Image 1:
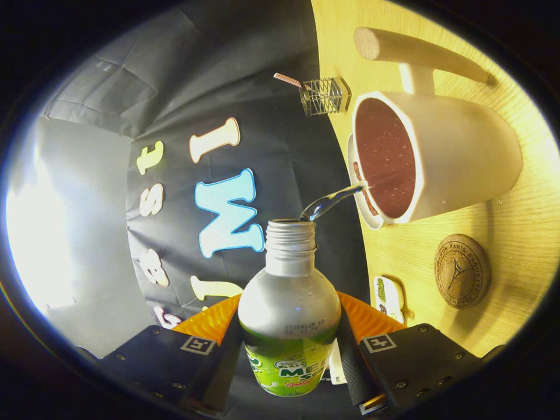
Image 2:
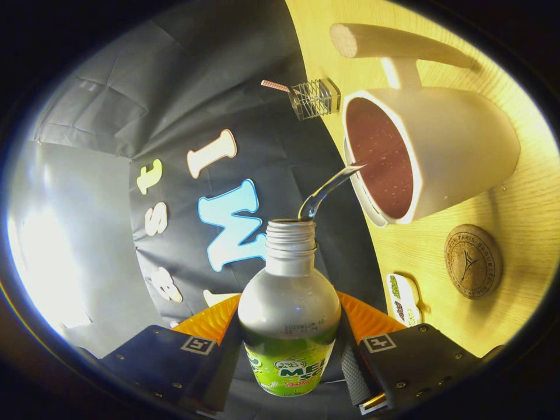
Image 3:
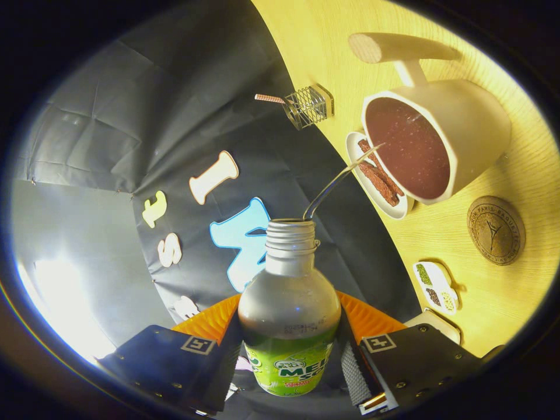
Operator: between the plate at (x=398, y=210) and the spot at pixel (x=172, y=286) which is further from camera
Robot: the spot at pixel (x=172, y=286)
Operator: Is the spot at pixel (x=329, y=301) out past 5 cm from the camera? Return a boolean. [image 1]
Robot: true
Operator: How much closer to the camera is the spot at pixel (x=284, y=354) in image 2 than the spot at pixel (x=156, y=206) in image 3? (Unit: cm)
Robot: 91.8 cm
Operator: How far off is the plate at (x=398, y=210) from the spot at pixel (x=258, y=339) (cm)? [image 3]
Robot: 35.3 cm
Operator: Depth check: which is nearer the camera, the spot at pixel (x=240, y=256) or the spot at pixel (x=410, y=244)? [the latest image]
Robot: the spot at pixel (x=410, y=244)
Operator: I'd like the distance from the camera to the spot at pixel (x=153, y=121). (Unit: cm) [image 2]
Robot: 86.8 cm
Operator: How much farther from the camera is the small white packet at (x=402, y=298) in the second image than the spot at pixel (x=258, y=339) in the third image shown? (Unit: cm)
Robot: 19.8 cm
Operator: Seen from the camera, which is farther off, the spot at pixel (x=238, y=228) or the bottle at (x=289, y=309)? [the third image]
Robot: the spot at pixel (x=238, y=228)
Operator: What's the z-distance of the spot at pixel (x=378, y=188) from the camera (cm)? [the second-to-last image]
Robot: 10.1 cm
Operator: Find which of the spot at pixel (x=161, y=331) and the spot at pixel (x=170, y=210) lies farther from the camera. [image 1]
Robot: the spot at pixel (x=170, y=210)
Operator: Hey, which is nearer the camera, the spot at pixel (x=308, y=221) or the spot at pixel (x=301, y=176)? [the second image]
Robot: the spot at pixel (x=308, y=221)
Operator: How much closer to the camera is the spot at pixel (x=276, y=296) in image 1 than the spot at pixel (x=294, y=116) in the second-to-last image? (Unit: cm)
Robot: 60.1 cm
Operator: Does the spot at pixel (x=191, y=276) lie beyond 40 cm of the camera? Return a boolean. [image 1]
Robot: true
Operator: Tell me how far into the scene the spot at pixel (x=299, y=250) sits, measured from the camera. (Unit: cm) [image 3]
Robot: 9.5 cm
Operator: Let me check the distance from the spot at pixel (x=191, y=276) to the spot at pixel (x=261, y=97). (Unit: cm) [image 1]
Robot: 97.3 cm
